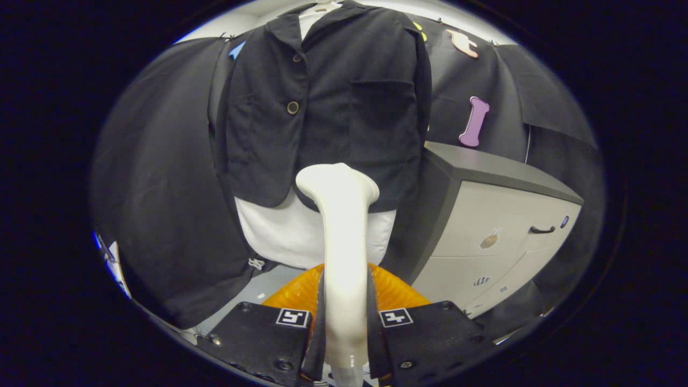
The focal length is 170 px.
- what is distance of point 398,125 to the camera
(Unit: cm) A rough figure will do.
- Approximately 25cm.
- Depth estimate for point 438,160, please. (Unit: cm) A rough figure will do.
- Looks like 22cm.
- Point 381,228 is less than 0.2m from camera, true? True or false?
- False
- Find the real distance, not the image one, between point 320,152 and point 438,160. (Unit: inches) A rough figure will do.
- 7in or so.
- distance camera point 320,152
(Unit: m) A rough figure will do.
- Roughly 0.27m from the viewpoint.
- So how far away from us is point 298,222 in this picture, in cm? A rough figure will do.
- Estimated at 33cm.
